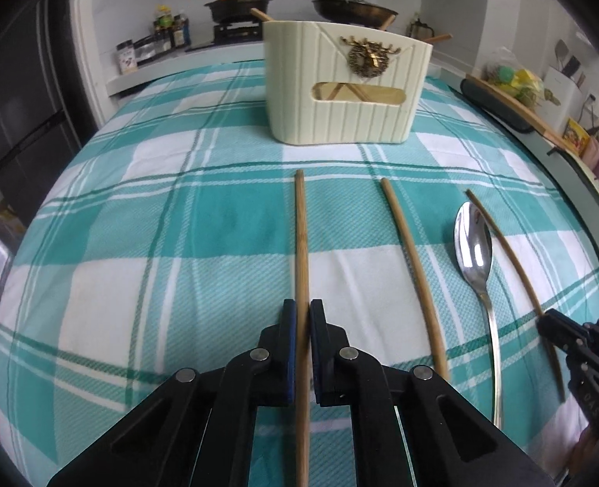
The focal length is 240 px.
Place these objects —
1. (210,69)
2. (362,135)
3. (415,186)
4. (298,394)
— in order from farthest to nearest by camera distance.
(210,69)
(362,135)
(415,186)
(298,394)

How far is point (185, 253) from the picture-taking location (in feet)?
0.470

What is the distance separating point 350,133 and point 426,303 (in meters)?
0.173

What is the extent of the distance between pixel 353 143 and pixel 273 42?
0.130 meters

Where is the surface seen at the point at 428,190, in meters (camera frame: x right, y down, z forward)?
(0.115, -0.047, 0.189)

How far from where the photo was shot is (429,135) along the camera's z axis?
26.0cm

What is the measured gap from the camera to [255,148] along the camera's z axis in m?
0.215

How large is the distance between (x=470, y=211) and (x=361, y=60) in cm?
15.0

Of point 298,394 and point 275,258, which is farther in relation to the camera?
point 275,258

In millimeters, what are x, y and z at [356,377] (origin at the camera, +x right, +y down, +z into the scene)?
(18, 41, 64)

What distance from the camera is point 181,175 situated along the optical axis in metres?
0.191

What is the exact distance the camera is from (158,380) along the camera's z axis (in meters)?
0.095

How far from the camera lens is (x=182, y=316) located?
11.8 centimetres

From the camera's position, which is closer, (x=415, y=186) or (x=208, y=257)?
(x=208, y=257)

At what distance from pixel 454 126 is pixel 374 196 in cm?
27.2

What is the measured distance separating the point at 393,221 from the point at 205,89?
0.409m

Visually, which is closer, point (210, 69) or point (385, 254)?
point (385, 254)

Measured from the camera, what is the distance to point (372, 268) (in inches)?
5.54

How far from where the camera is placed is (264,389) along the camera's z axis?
0.206 feet

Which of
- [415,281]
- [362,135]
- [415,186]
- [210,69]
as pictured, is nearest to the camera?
[415,281]

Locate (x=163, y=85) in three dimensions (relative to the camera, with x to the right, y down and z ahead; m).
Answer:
(-0.325, -0.377, 0.411)

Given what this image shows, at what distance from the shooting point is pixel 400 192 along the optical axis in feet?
0.603

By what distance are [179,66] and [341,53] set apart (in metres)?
0.559
